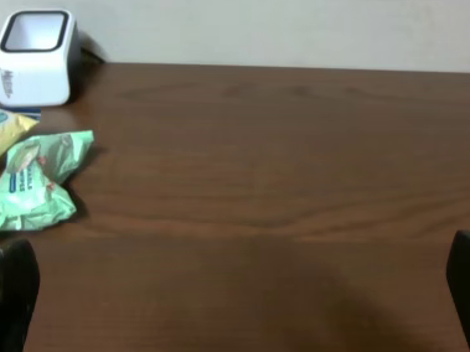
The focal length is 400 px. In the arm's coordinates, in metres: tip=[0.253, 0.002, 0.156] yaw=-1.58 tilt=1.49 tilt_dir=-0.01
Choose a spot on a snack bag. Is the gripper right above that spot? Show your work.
Snack bag: pixel (29, 203)
Where the gripper would land: below the picture
Error right in the picture ≈ -0.156 m
Error up in the picture ≈ 0.169 m
Picture right, in the arm's axes = (cos(yaw), sin(yaw)) = (cos(-1.58), sin(-1.58)) = (-0.009, -1.000)
Picture up, in the arm's axes = (-sin(yaw), cos(yaw)) = (1.000, -0.009)
Move = error right · picture right + error up · picture up = -0.156 · (-0.009, -1.000) + 0.169 · (1.000, -0.009) = (0.170, 0.154) m
Goal = tip + move = (0.253, 0.002) + (0.170, 0.154) = (0.423, 0.156) m
Distance to move = √(0.170² + 0.154²) = 0.229 m
Lined up (within 0.02 m)? 0.229 ≥ 0.02, so no
